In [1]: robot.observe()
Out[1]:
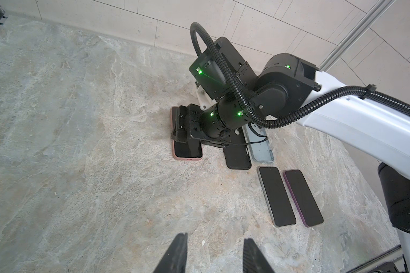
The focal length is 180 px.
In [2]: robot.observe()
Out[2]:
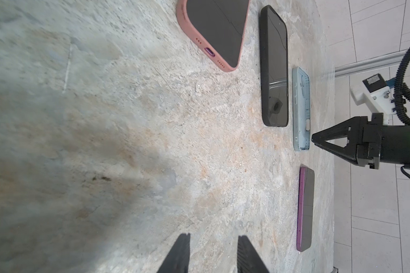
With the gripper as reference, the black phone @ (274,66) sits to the right.
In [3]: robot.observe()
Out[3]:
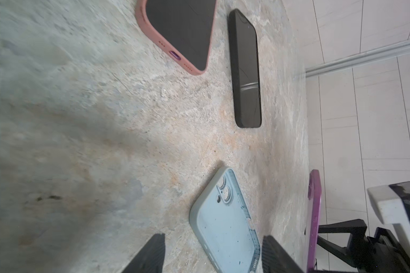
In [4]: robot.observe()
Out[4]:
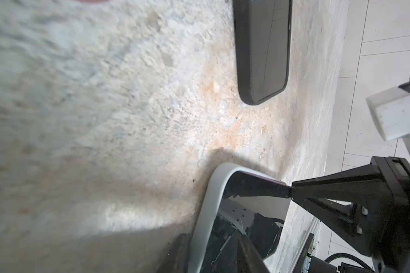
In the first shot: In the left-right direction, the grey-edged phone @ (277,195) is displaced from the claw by 17.4 cm to the right.
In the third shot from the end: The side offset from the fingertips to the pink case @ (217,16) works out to 0.5 cm to the right.
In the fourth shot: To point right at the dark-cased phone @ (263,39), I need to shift 3.5 cm to the right and 9.0 cm up.
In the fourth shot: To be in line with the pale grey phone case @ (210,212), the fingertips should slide 0.1 cm to the left.
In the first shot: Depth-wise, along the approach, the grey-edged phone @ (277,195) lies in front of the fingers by 29.8 cm.
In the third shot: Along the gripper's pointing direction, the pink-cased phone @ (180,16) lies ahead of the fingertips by 12.2 cm.
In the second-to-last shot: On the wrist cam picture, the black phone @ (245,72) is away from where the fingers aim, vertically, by 5.5 cm up.
